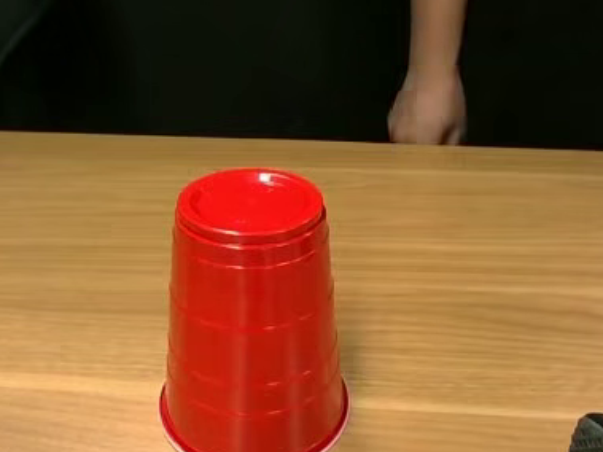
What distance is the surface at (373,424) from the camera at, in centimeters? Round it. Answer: 30
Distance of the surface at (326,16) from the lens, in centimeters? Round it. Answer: 70
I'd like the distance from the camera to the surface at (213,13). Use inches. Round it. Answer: 27
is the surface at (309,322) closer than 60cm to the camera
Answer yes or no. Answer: Yes
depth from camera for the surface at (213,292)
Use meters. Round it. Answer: 0.24
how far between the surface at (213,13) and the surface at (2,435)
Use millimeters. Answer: 524
